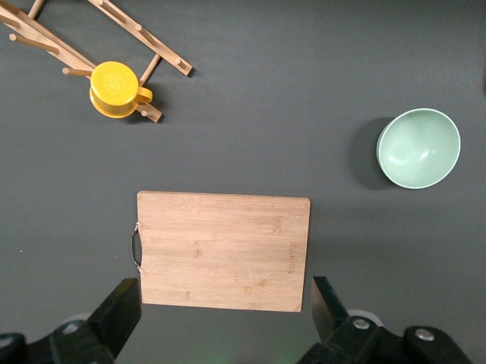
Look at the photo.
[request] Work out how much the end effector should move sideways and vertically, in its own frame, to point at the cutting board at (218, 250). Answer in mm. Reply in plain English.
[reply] The alignment correction needed for the cutting board at (218, 250) in the gripper's own frame is 43 millimetres to the left and 103 millimetres down.
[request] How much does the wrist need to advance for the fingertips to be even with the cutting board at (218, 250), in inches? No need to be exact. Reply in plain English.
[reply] Only counting the approach direction, the cutting board at (218, 250) is forward of the fingertip plane by 16 inches.
